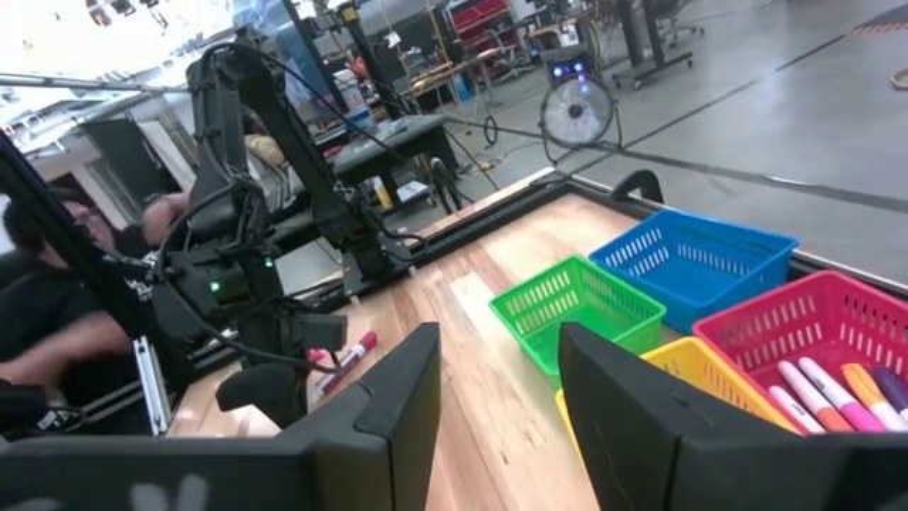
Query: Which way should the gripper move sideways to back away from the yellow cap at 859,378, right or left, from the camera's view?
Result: left
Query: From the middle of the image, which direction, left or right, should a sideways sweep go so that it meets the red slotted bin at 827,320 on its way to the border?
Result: right
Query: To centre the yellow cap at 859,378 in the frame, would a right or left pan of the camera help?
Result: right
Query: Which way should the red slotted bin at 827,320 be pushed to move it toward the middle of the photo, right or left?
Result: left
